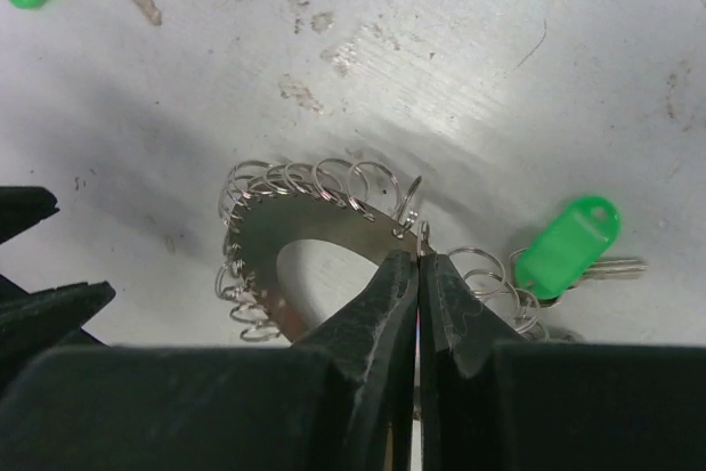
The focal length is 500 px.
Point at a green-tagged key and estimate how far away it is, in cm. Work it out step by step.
Position in the image: (577, 237)
Opposite edges: (527, 287), (612, 203)
Size in the image = sqrt((612 - 527)^2 + (287 - 203)^2) = 120 px
True size ≈ 4.8 cm
Distance from the camera = focal length * true size / size in the image = 500 * 4.8 / 120 = 20.0 cm
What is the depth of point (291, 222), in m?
0.229
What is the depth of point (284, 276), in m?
0.253
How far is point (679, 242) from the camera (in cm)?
18.9
